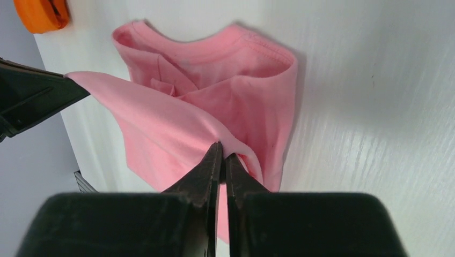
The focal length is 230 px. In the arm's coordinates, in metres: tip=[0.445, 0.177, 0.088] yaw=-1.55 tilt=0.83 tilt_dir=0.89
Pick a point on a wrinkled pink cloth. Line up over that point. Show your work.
Wrinkled pink cloth: pixel (207, 93)
Spot straight below the gripper: (273, 127)
Offset right in the image ~ -0.073 m
Offset up in the image ~ 0.019 m
Image right, in the arm's axes = (cos(yaw), sin(yaw)) = (cos(-1.55), sin(-1.55)) = (0.021, -1.000)
Image up, in the arm's axes = (-sin(yaw), cos(yaw)) = (1.000, 0.021)
Move = offset right * image right + offset up * image up = -0.073 * (0.021, -1.000) + 0.019 * (1.000, 0.021) = (0.017, 0.073) m
New position = tip + move = (0.445, 0.177) + (0.017, 0.073) = (0.462, 0.250) m
Length of the move = sqrt(0.017**2 + 0.073**2) = 0.075 m
Already lined up (within 0.02 m)? 0.075 >= 0.02, so no
